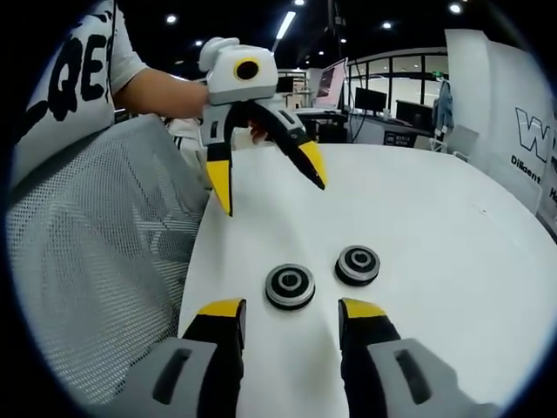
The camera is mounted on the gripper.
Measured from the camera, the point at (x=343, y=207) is 27.3 centimetres away.
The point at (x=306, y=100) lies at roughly 341.7 centimetres from the camera.
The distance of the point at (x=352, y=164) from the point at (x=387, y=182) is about 11.9 centimetres.
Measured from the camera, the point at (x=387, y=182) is 35.2 centimetres away.
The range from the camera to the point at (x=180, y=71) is 304.8 centimetres.
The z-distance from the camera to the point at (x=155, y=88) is 20.2 centimetres.
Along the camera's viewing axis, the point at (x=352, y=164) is 44.3 centimetres out.
